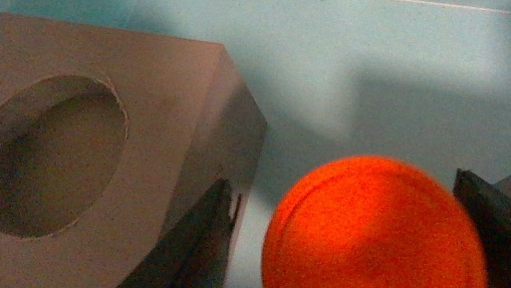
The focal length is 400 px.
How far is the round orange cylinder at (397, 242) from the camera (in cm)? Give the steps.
Actual size ~ 4.3 cm
Endpoints: (263, 242), (479, 242)
Size in the image = 479 - 263 = 216 px
Depth = focal length * actual size / size in the image = 400 * 4.3 / 216 = 8.0 cm
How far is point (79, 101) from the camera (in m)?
0.141
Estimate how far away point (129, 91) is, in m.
0.128
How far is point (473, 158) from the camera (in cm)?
19.3
